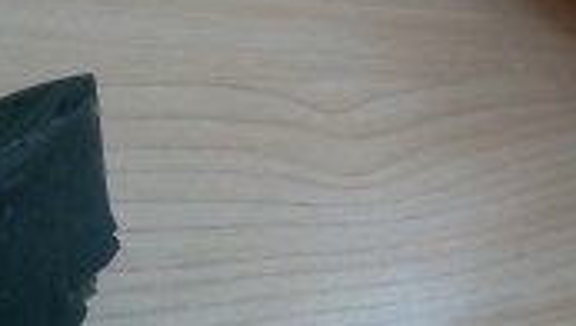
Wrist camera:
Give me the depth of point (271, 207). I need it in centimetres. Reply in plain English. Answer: In camera coordinates, point (271, 207) has a depth of 18.4 centimetres.
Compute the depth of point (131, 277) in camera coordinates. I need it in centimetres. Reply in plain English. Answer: Point (131, 277) is at a depth of 15.9 centimetres.
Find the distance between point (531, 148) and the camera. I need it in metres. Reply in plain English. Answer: The estimated depth of point (531, 148) from the camera is 0.231 metres.
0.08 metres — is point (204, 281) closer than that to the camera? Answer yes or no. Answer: No
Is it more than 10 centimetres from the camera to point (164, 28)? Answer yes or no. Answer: Yes
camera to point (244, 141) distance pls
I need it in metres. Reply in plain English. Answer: The z-distance from the camera to point (244, 141) is 0.197 metres.
